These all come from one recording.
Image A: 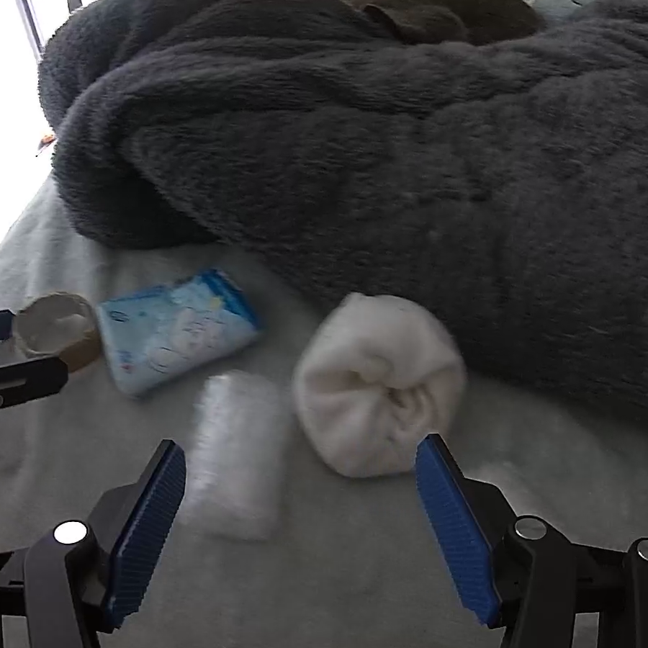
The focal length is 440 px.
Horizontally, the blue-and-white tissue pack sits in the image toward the left.
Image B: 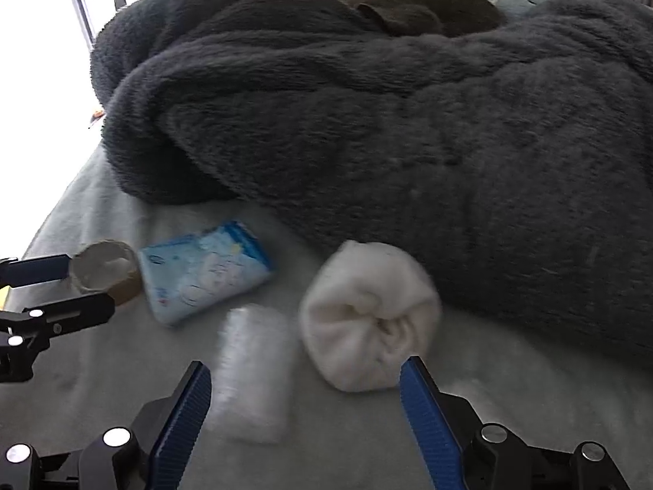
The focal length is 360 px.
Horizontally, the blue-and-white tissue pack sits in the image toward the left.
